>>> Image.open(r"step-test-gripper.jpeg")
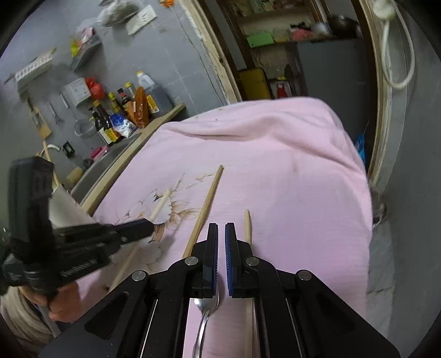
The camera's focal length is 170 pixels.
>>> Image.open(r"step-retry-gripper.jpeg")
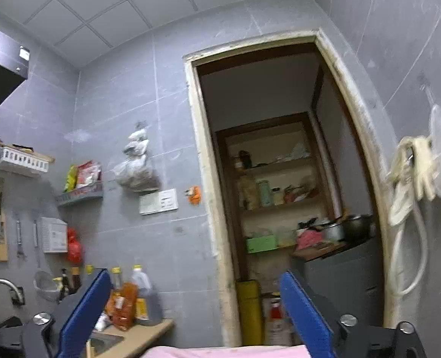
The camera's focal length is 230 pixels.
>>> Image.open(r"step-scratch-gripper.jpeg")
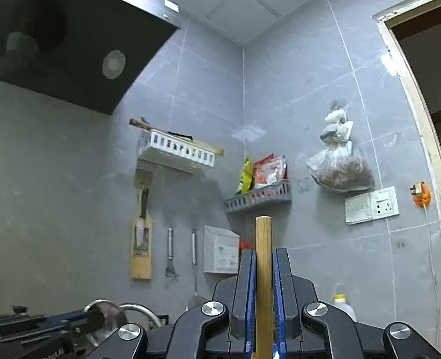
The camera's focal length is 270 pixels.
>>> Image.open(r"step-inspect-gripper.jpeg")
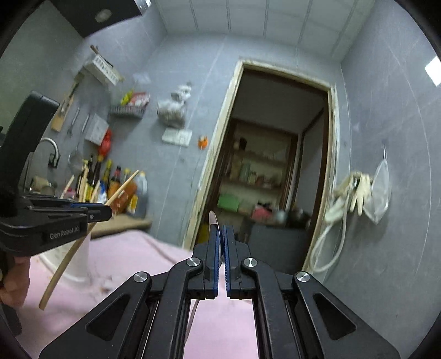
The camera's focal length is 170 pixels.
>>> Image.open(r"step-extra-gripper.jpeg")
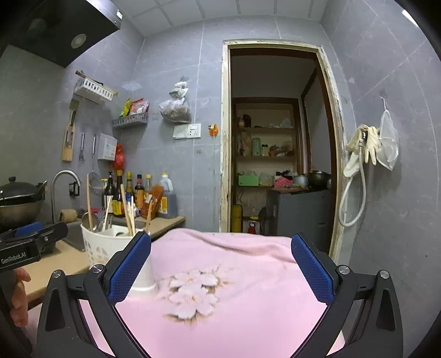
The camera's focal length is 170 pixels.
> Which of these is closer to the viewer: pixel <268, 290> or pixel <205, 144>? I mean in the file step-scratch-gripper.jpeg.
Pixel <268, 290>
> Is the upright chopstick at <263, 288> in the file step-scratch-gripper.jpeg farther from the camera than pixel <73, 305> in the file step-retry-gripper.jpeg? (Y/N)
Y
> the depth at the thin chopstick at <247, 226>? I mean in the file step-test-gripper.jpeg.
About 16.3 centimeters
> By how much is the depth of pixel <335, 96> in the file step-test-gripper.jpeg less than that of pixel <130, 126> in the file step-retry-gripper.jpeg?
32.5 centimeters
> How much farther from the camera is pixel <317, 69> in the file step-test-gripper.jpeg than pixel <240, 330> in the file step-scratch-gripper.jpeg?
60.3 centimeters
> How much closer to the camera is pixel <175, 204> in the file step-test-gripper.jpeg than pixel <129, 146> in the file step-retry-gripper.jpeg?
70.0 centimeters
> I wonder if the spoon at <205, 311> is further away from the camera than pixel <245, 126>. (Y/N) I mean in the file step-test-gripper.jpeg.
N
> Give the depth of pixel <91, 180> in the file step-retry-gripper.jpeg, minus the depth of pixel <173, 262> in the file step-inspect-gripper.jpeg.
53.1 centimeters
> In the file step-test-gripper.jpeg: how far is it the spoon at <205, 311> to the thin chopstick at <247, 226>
About 9.2 centimeters
